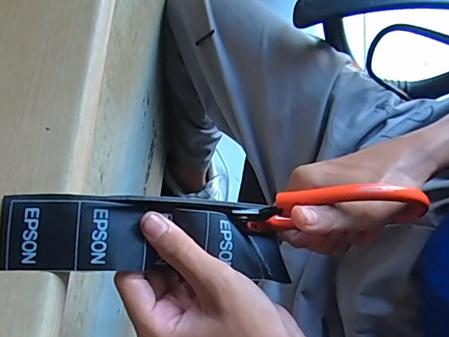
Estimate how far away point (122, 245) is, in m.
0.26
